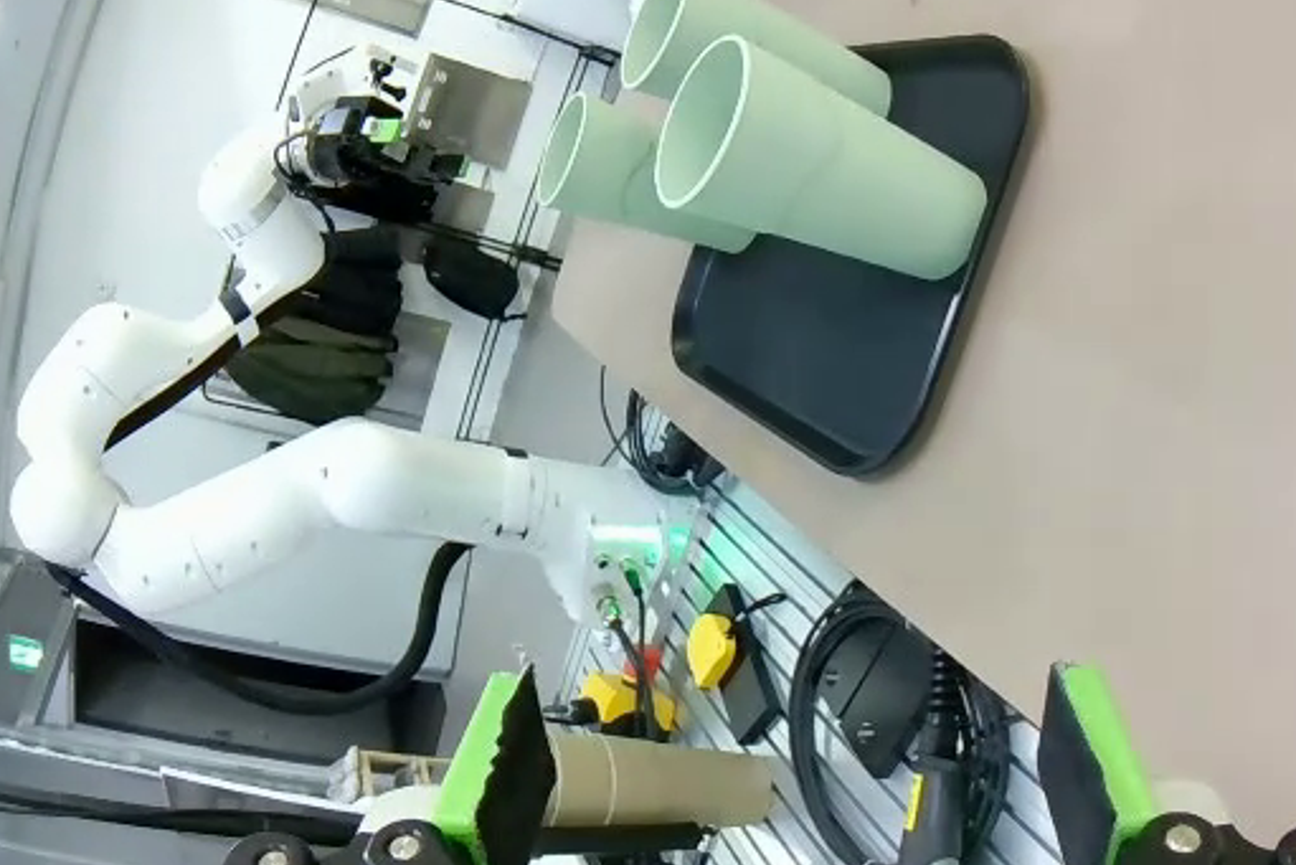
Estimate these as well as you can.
Input: How distant is the cardboard tube located at (617, 780) from the cup located at (769, 150)?
Output: About 51.2 centimeters.
Input: Report the longest visible dimension of the cup located at (769, 150).
Output: About 17.1 centimeters.
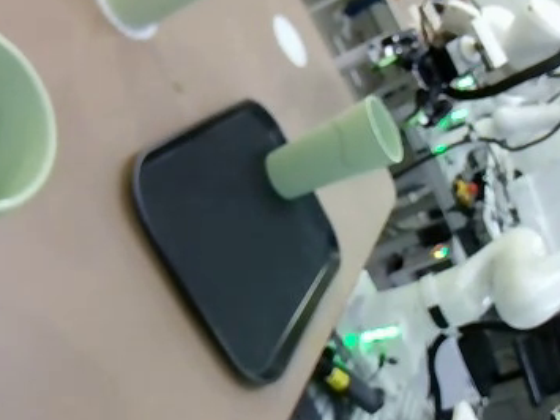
Input: How distant is the cup located at (354, 144) from the black tray located at (251, 258)?
Output: About 18.1 centimeters.
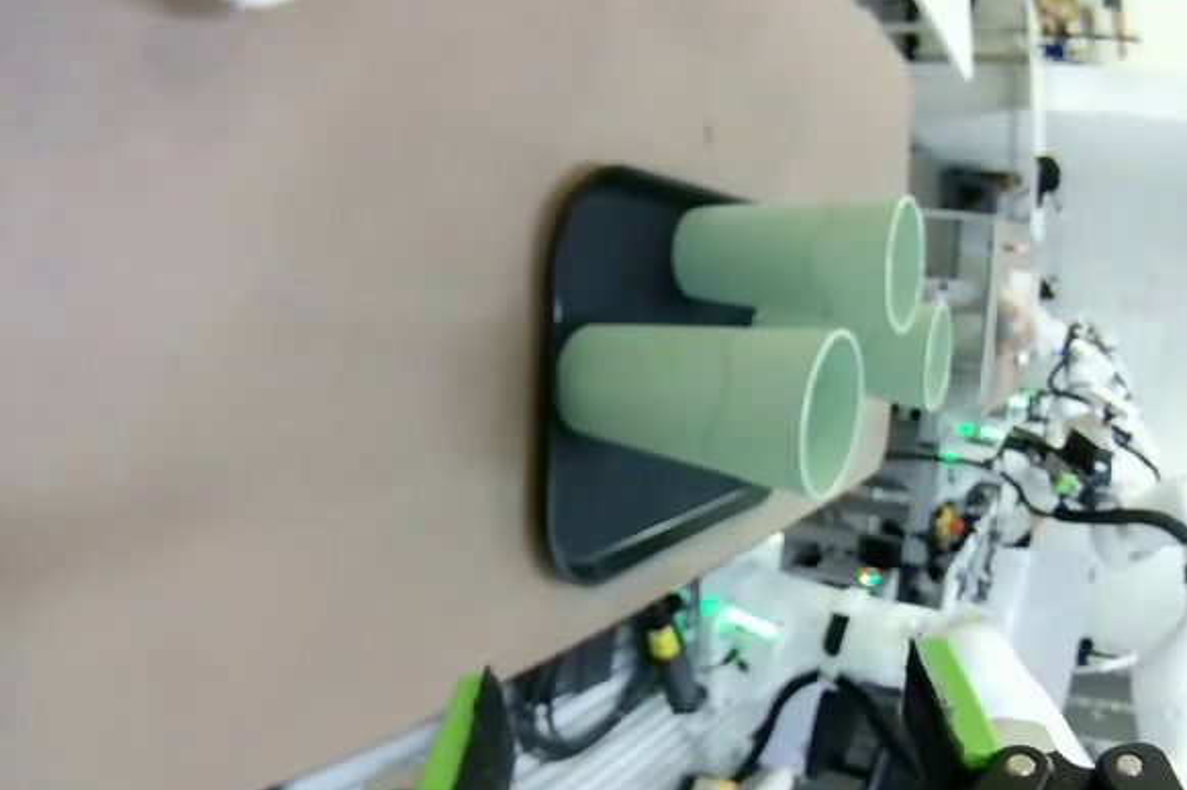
Input: How distant is the black tray located at (620, 505) from the cup located at (761, 407)?
Output: About 17.6 centimeters.
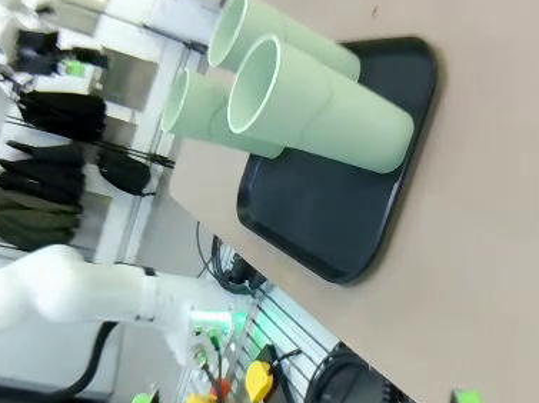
Input: How distant is the black tray located at (323, 209) from the cup located at (295, 102)?
Output: About 19.4 centimeters.
